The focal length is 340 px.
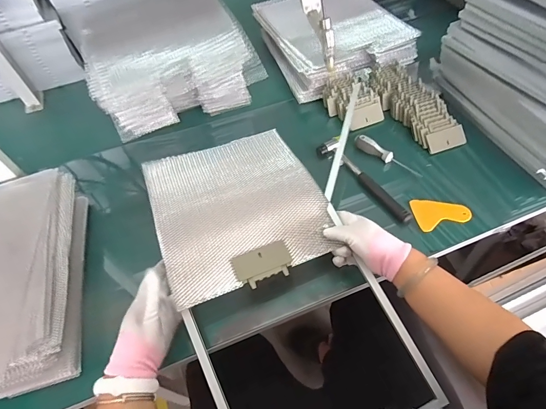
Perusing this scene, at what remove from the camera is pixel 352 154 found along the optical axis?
75.2 cm

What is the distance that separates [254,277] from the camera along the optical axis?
1.642 feet

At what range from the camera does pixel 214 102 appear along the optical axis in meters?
0.815

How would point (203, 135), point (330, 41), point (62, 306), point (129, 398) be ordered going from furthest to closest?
1. point (203, 135)
2. point (62, 306)
3. point (129, 398)
4. point (330, 41)

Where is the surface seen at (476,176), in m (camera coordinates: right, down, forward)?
(0.462, -0.063, 0.738)

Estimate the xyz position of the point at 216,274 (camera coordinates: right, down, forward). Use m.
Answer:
(-0.082, 0.106, 0.516)

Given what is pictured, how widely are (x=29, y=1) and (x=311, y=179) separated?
715mm

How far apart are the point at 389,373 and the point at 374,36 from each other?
2.358 ft

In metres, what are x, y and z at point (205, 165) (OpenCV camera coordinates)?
(-0.125, -0.072, 0.684)

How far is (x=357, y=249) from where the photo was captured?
1.621 feet

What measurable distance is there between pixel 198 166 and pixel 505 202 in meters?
0.639

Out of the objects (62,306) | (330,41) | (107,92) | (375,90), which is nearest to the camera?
(330,41)

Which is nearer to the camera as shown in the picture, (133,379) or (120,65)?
(133,379)

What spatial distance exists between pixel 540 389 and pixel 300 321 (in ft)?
2.915

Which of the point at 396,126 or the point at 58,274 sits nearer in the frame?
the point at 58,274

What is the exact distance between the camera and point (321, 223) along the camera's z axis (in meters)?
0.550

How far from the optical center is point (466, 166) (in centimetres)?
75.4

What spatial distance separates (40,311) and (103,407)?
0.182m

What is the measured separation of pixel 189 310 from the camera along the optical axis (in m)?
0.493

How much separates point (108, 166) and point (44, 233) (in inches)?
21.42

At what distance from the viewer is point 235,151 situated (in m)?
0.709

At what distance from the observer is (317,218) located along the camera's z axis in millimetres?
557

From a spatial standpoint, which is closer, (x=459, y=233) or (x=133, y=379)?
(x=133, y=379)
